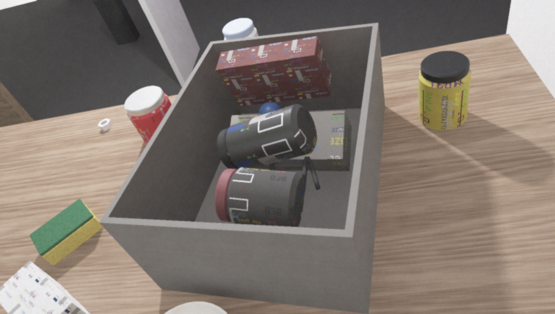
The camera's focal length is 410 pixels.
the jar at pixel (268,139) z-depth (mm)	531
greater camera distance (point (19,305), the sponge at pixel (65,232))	sponge at pixel (65,232)
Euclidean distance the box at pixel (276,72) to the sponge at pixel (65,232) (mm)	440
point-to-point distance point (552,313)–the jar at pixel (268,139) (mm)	383
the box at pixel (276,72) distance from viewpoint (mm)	639
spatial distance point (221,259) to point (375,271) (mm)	206
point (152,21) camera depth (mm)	2490
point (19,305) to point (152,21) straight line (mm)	2243
